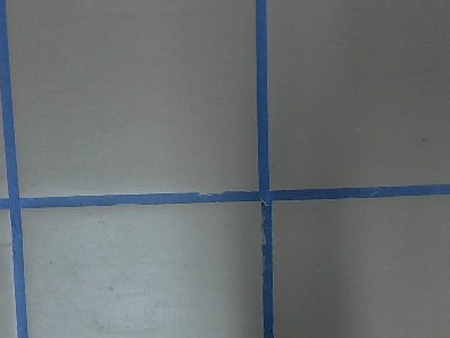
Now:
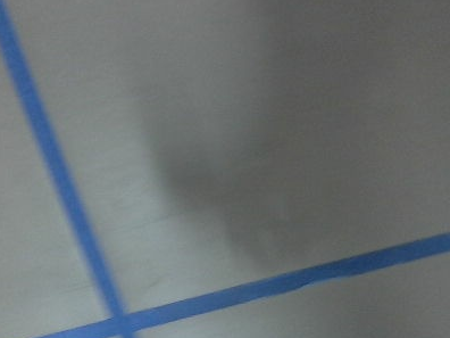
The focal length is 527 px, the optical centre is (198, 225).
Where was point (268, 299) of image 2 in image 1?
[97, 207]
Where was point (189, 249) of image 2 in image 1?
[61, 170]
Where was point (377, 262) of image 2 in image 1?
[157, 200]
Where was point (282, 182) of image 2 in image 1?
[117, 146]
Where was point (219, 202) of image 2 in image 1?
[83, 148]
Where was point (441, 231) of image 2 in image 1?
[191, 191]
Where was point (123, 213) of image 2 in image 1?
[31, 142]
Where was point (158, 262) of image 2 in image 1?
[43, 173]
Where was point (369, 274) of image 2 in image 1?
[152, 206]
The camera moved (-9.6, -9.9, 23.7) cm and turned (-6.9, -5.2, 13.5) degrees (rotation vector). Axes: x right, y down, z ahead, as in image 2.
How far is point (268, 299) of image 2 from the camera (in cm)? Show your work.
In image 1: (97, 207)
Lens distortion: small
Corrected for the turn = (97, 207) rotated by (6.9, 5.2, -13.5) degrees = (136, 163)
Disparity in y = 163 - 299 = -136 px
Pixels from centre = 163 - 225 = -62 px
Depth = (focal length · move down - pixels from centre · move ahead) / disparity = (527 · (-9.9) - (-62) · 23.7) / (-136) = (-5217.3 - (-1469.4)) / (-136) = -3747.9 / (-136) = 27.6 cm
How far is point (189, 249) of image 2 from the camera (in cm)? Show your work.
In image 1: (61, 170)
Lens distortion: small
Corrected for the turn = (61, 170) rotated by (6.9, 5.2, -13.5) degrees = (92, 135)
Disparity in y = 135 - 249 = -114 px
Pixels from centre = 135 - 225 = -90 px
Depth = (focal length · move down - pixels from centre · move ahead) / disparity = (527 · (-9.9) - (-90) · 23.7) / (-114) = (-5217.3 - (-2133)) / (-114) = -3084.3 / (-114) = 27.1 cm
